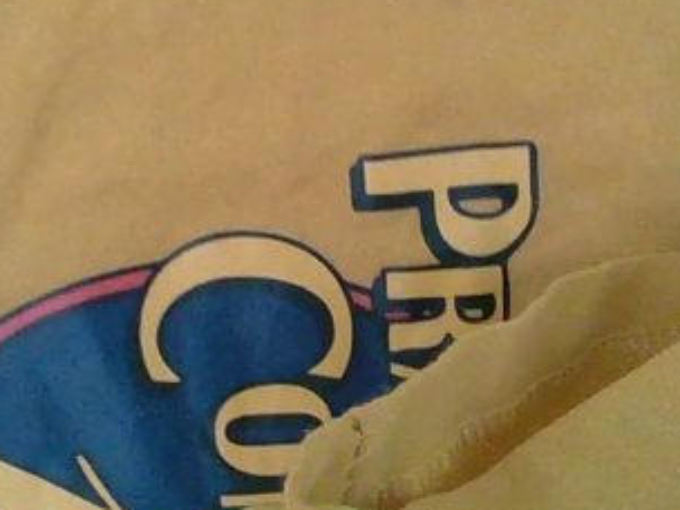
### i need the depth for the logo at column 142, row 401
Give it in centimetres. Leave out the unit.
16.7

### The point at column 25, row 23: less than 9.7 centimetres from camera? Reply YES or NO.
NO

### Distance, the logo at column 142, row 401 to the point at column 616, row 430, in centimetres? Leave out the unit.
8.5

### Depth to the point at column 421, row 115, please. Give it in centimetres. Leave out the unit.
16.1

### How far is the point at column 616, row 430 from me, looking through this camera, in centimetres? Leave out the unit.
13.5

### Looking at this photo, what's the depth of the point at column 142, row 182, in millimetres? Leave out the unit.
163

